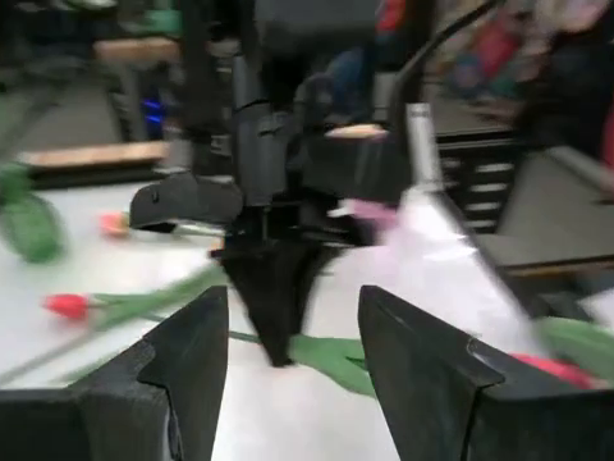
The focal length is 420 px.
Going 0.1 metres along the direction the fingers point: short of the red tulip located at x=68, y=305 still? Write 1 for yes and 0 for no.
1
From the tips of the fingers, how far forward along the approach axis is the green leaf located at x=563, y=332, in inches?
9.3 inches more.
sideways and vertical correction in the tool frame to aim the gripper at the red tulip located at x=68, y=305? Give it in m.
Aligning the claw with the red tulip located at x=68, y=305 in the gripper's own frame takes 0.228 metres left and 0.183 metres down.
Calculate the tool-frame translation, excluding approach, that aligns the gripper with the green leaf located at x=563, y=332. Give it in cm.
Move the gripper 27.8 centimetres right and 16.3 centimetres down.
